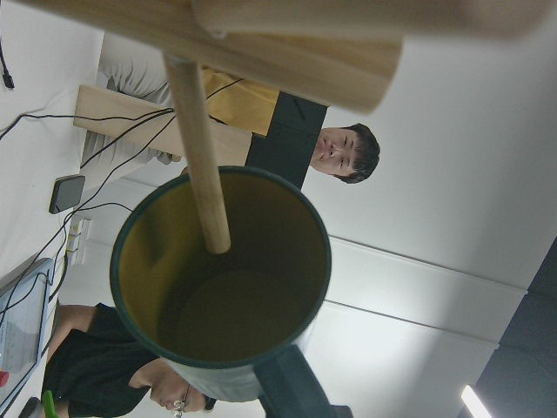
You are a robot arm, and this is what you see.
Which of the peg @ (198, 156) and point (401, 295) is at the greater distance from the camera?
Point (401, 295) lies farther out.
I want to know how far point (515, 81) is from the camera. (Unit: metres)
Somewhere near 2.27 metres.
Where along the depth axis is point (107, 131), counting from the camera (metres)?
The depth is 0.92 metres.
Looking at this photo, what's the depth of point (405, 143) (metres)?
About 2.33 metres.
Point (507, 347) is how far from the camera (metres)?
Estimated at 2.82 metres.
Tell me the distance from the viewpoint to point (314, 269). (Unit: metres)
I'd say 0.16 metres.
